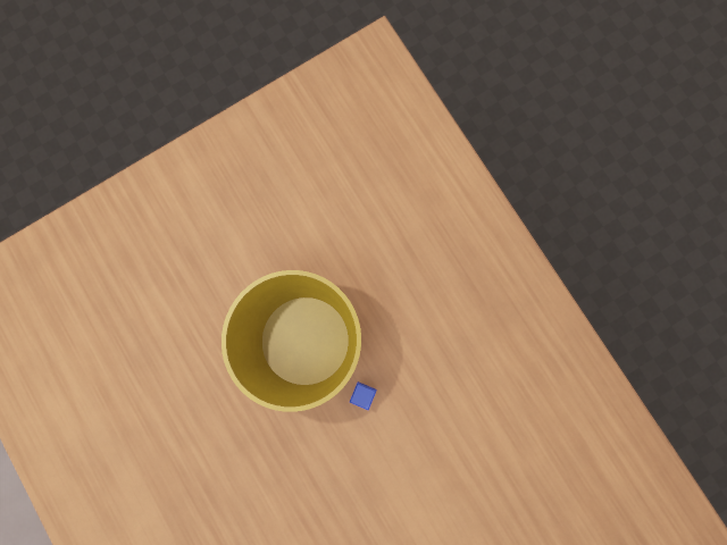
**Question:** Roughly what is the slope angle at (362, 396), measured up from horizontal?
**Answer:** 0°

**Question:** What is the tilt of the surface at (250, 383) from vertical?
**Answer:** 8°

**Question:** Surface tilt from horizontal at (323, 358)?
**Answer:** 0°

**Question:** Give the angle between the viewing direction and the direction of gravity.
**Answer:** 8°

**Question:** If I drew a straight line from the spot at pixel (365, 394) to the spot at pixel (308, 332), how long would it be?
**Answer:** 3.1 inches

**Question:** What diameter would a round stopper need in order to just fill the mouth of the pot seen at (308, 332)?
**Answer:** 4.1 inches

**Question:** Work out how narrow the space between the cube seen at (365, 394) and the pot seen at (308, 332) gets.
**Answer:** 0.6 inches

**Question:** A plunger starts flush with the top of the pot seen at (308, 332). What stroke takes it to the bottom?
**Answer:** 3.1 inches

